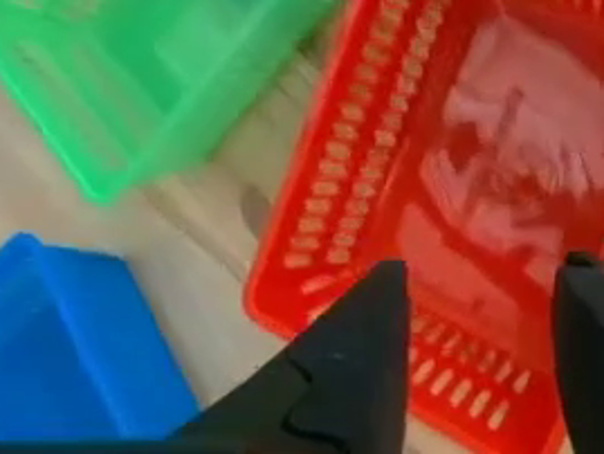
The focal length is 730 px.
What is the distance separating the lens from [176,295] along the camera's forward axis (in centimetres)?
34.4

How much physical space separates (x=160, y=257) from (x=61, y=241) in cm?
6.1

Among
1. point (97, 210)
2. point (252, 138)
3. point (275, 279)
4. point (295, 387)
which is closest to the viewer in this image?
point (295, 387)

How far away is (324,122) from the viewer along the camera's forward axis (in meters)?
0.239

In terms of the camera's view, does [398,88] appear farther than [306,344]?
Yes

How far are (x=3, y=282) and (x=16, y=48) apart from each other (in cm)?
9.8

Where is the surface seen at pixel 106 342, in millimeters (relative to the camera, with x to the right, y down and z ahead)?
(-76, 45, 309)

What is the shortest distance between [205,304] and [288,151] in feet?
0.262

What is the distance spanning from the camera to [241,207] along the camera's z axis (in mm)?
322

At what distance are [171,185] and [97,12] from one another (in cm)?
8.8

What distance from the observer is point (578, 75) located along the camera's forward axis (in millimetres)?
245

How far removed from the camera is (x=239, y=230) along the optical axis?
12.76 inches

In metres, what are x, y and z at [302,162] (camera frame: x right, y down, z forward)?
(0.001, -0.021, 0.240)

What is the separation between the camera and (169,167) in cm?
30.9

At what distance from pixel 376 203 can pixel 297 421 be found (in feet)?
0.736

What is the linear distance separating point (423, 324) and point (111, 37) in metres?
0.196

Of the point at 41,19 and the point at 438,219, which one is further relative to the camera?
the point at 41,19

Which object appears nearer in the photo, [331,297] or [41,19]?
[331,297]

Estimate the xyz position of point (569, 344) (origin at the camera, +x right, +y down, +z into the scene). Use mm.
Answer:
(35, 16, 93)

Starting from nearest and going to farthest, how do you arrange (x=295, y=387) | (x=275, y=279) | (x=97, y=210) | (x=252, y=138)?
(x=295, y=387) < (x=275, y=279) < (x=252, y=138) < (x=97, y=210)

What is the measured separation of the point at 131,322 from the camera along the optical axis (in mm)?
333

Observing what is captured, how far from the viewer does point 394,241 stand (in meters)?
0.286

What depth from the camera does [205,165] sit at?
330 mm
